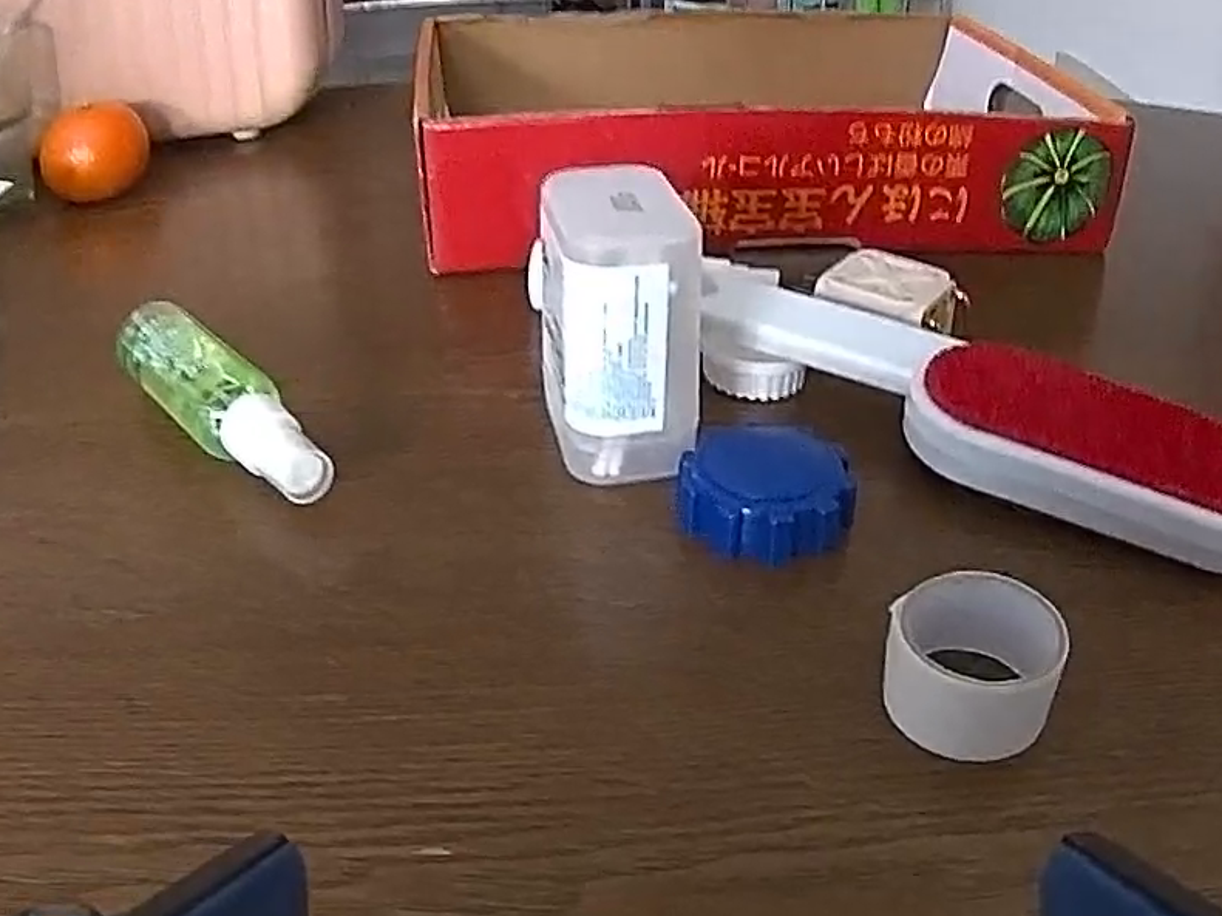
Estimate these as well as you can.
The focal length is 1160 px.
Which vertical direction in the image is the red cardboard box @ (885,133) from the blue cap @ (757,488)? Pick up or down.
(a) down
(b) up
(b) up
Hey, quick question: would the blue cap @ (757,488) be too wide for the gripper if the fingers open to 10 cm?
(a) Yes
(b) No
(b) No
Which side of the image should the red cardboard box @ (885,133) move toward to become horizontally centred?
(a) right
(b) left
(b) left
